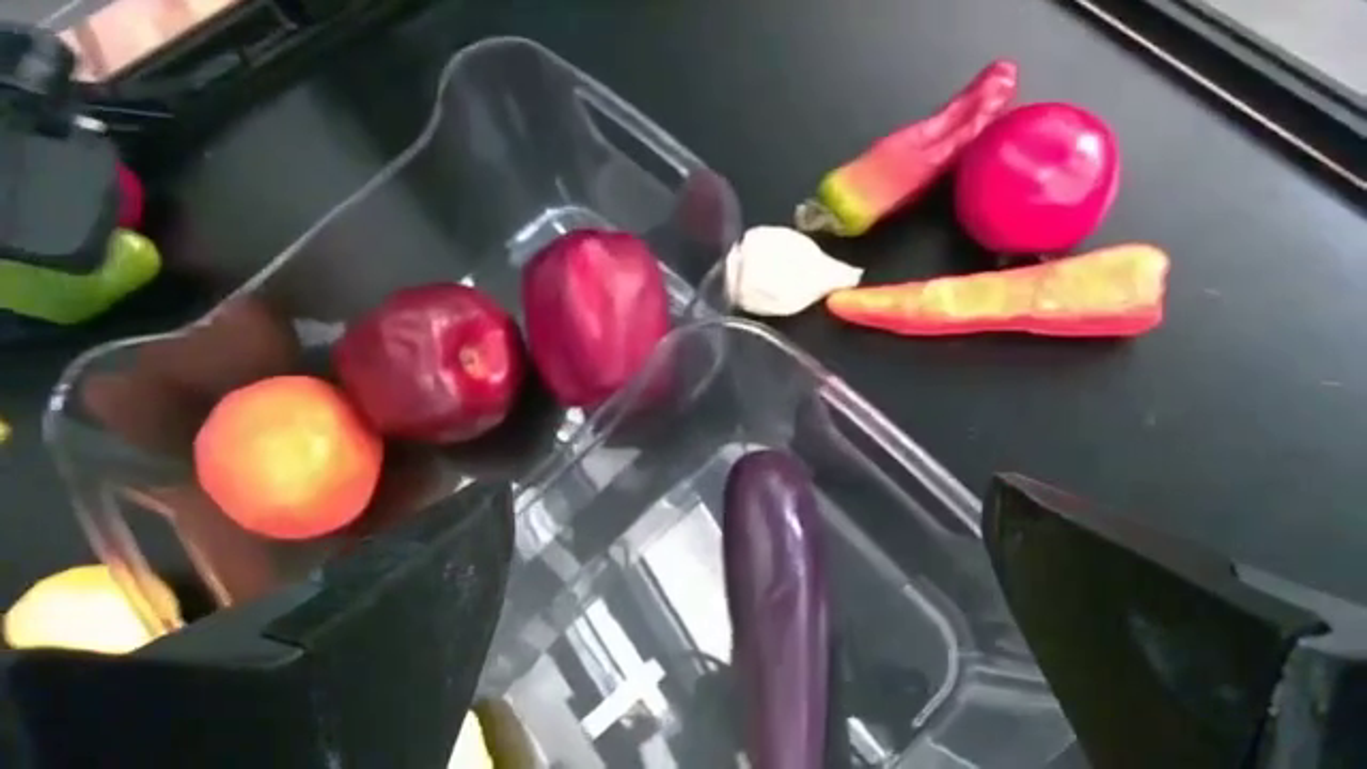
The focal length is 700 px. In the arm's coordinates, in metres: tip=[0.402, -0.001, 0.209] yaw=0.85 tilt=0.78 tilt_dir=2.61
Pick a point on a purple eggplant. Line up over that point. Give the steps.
Purple eggplant: at (780, 588)
Spot straight below the gripper: (811, 614)
Error right in the image ≈ -0.011 m
Error up in the image ≈ 0.009 m
Image right, in the arm's axes = (cos(yaw), sin(yaw)) = (cos(0.85), sin(0.85)) = (0.660, 0.751)
Image up, in the arm's axes = (-sin(yaw), cos(yaw)) = (-0.751, 0.660)
Move = error right × image right + error up × image up = -0.011 × (0.660, 0.751) + 0.009 × (-0.751, 0.660) = (-0.014, -0.002) m
New position = tip + move = (0.402, -0.001) + (-0.014, -0.002) = (0.388, -0.003) m
Distance to move = √((-0.014)² + (-0.002)²) = 0.014 m
Lined up before the move (within 0.02 m)? 0.014 < 0.02, so yes
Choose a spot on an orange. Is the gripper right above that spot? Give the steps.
Orange: at (287, 453)
Spot straight below the gripper: (811, 614)
Error right in the image ≈ -0.218 m
Error up in the image ≈ 0.064 m
Image right, in the arm's axes = (cos(yaw), sin(yaw)) = (cos(0.85), sin(0.85)) = (0.660, 0.751)
Image up, in the arm's axes = (-sin(yaw), cos(yaw)) = (-0.751, 0.660)
Move = error right × image right + error up × image up = -0.218 × (0.660, 0.751) + 0.064 × (-0.751, 0.660) = (-0.192, -0.121) m
New position = tip + move = (0.402, -0.001) + (-0.192, -0.121) = (0.210, -0.122) m
Distance to move = √((-0.192)² + (-0.121)²) = 0.227 m
Lined up (within 0.02 m)? 0.227 ≥ 0.02, so no
